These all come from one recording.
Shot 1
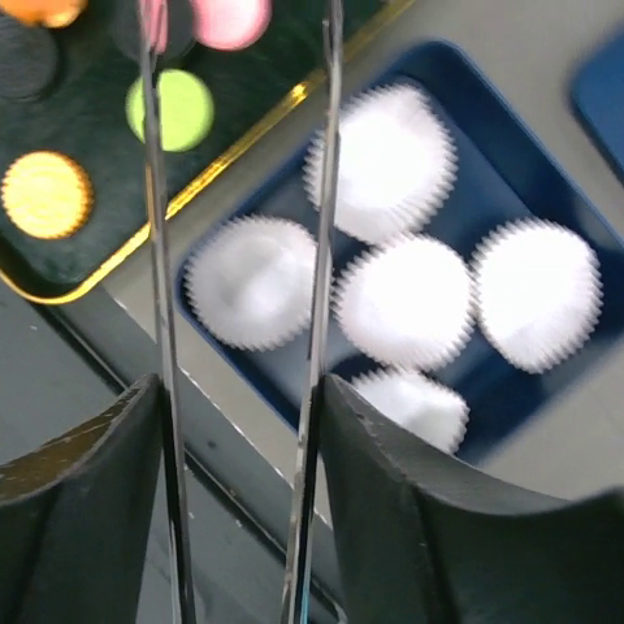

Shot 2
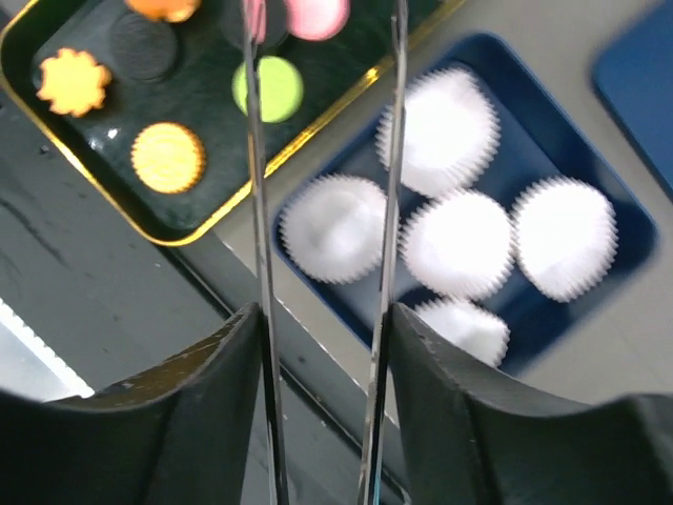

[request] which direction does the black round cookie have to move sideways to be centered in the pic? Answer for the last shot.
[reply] right
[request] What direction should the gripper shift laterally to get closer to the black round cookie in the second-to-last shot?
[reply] left
